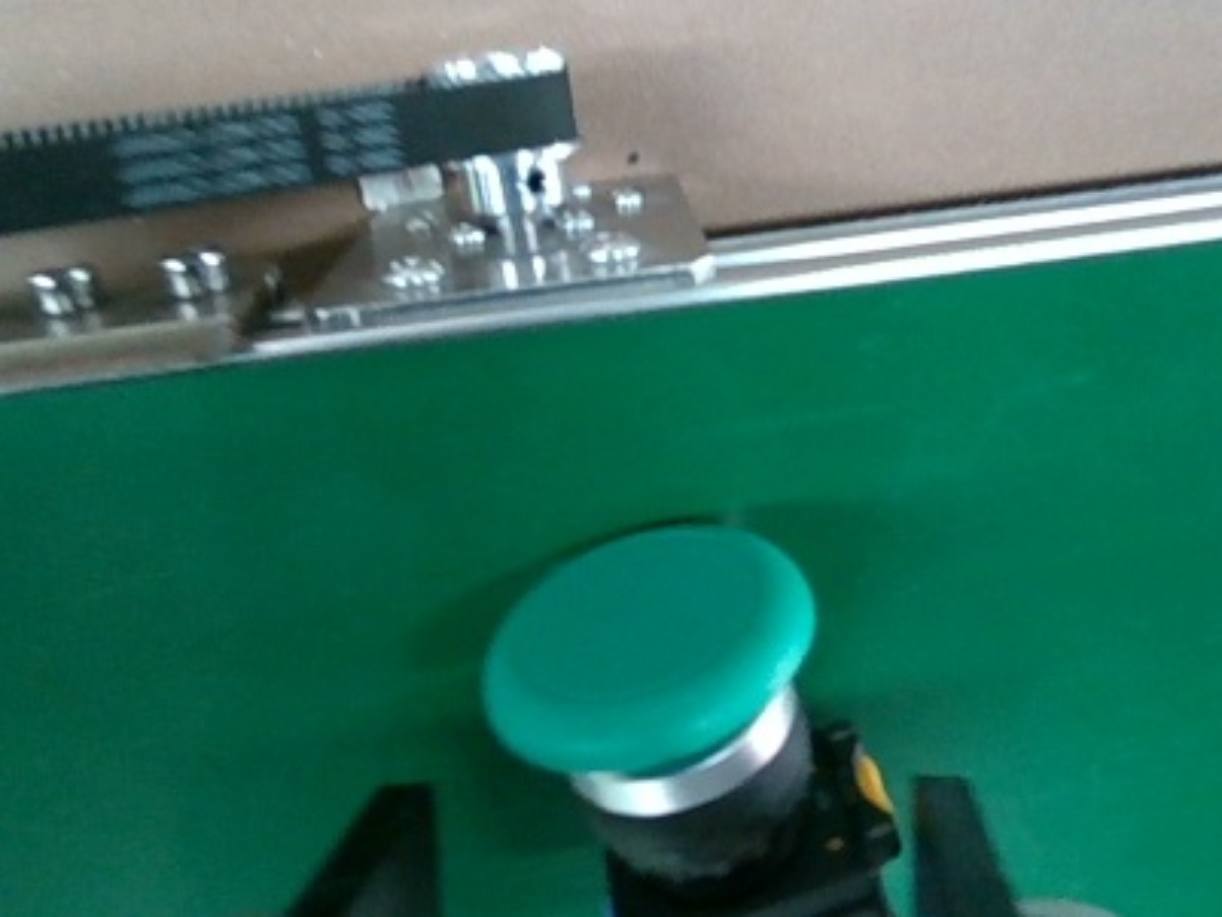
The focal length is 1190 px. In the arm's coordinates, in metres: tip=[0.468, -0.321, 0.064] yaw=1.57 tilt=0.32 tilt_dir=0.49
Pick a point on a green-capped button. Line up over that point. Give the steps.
Green-capped button: at (641, 656)
Spot straight below the gripper: (675, 834)
Gap right in the image ≈ -0.003 m
Gap up in the image ≈ 0.038 m
Image right, in the arm's axes = (cos(yaw), sin(yaw)) = (cos(1.57), sin(1.57)) = (0.001, 1.000)
Image up, in the arm's axes = (-sin(yaw), cos(yaw)) = (-1.000, 0.001)
Move = gap right · image right + gap up · image up = -0.003 · (0.001, 1.000) + 0.038 · (-1.000, 0.001) = (-0.038, -0.003) m
New position = tip + move = (0.468, -0.321) + (-0.038, -0.003) = (0.430, -0.324) m
Distance to move = √((-0.038)² + (-0.003)²) = 0.038 m
Lined up already (within 0.02 m)? 0.038 ≥ 0.02, so no
